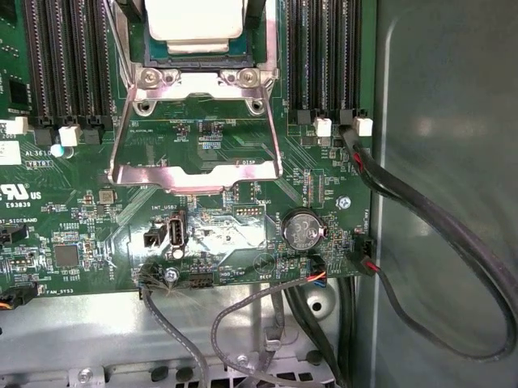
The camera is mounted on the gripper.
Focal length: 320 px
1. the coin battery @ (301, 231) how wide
0.9 inches
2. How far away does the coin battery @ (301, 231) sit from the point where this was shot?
6.7 inches
